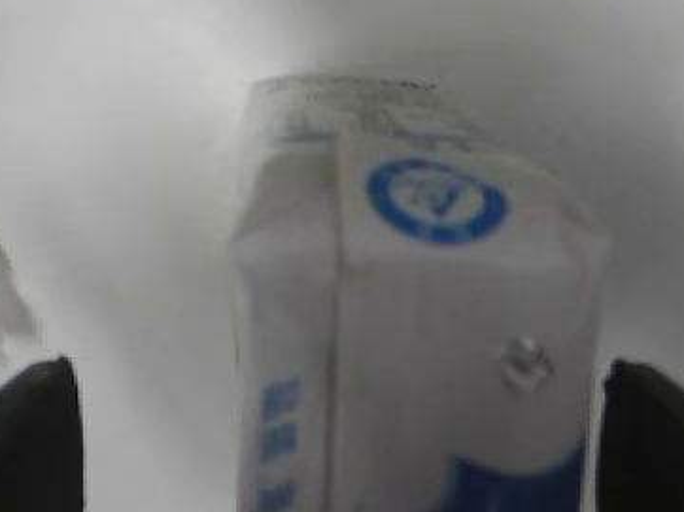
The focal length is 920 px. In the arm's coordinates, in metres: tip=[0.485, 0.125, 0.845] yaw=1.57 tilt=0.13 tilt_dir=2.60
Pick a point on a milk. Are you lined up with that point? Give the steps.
Milk: at (418, 269)
Going straight down, the gripper lands at: (341, 433)
Error right in the picture ≈ 0.005 m
Error up in the picture ≈ 0.031 m
Picture right, in the arm's axes = (cos(yaw), sin(yaw)) = (cos(1.57), sin(1.57)) = (0.001, 1.000)
Picture up, in the arm's axes = (-sin(yaw), cos(yaw)) = (-1.000, 0.001)
Move = error right * picture right + error up * picture up = 0.005 * (0.001, 1.000) + 0.031 * (-1.000, 0.001) = (-0.031, 0.005) m
Target = tip + move = (0.485, 0.125) + (-0.031, 0.005) = (0.454, 0.130) m
Length of the move = sqrt((-0.031)^2 + 0.005^2) = 0.031 m
Lined up (within 0.02 m)? 0.031 >= 0.02, so no
